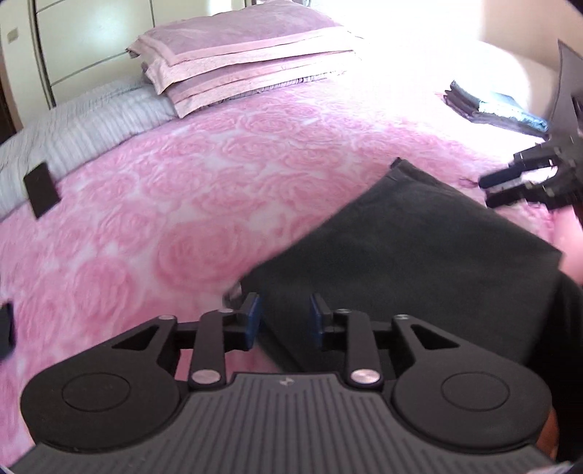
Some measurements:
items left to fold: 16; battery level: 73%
(1) Please tell me the depth of the pink rose-patterned bedspread at 182,226 as seen from the camera.
Solution: 33.6 cm
(2) Which is farther out, the surface at 476,144 or the surface at 330,210?
Solution: the surface at 476,144
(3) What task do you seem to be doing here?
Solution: I seem to be folding or spreading out a piece of dark cloth on a bed.
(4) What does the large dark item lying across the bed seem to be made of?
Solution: Fabric or cloth.
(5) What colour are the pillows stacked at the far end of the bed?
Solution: The stacked pillows are a dusty pink-mauve colour.
(6) closer one? the surface at 65,299 / the surface at 249,160
Solution: the surface at 65,299
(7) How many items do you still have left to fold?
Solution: I have 16 items left to fold.
